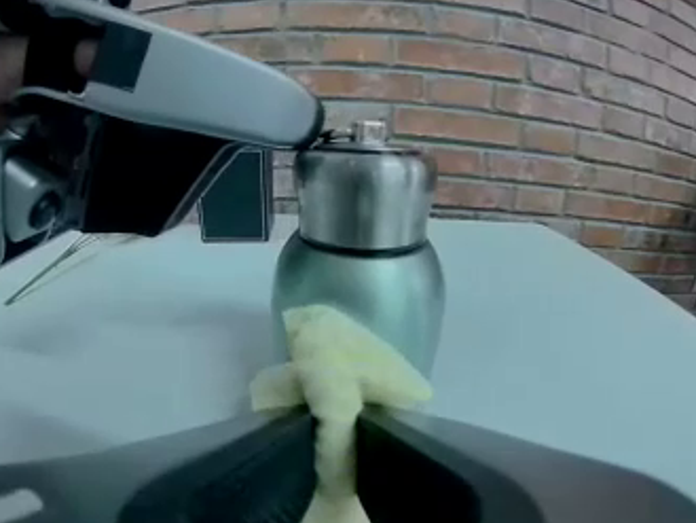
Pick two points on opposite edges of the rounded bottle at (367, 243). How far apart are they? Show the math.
Real size ≈ 5.3 cm
Endpoints: (295, 231), (437, 256)
Apparent size = √((437 - 295)² + (256 - 231)²) = 144 px
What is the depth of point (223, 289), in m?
0.295
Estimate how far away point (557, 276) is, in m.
0.339
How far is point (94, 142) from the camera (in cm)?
12.4
